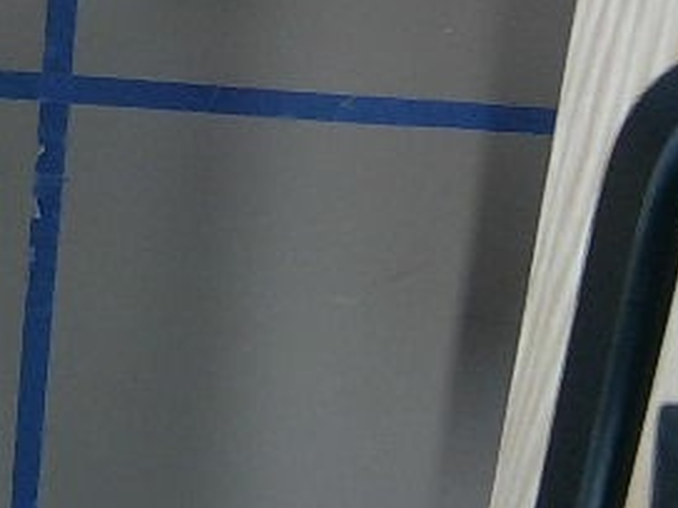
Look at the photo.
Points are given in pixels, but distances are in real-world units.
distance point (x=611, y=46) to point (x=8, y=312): 10.0 inches.
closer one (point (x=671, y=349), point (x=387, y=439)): Point (x=671, y=349).
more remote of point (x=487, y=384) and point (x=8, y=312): Point (x=487, y=384).
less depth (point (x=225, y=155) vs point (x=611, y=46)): Point (x=611, y=46).
